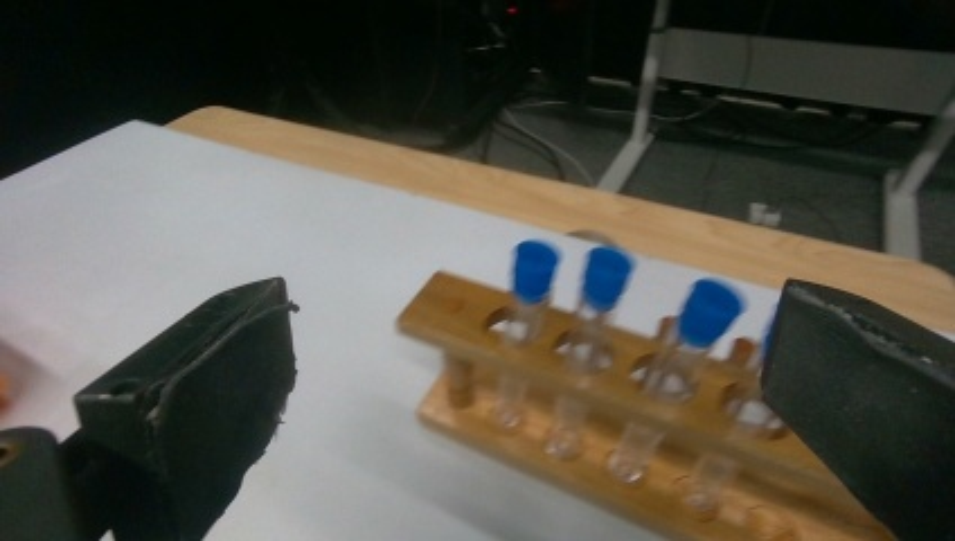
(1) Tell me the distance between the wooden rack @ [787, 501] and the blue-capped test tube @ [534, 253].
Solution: Approximately 6.3 inches
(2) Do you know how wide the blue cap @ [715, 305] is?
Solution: Approximately 0.6 inches
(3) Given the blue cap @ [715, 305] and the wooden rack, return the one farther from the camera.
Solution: The wooden rack
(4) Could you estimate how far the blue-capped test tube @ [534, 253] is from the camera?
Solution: Approximately 6.7 inches
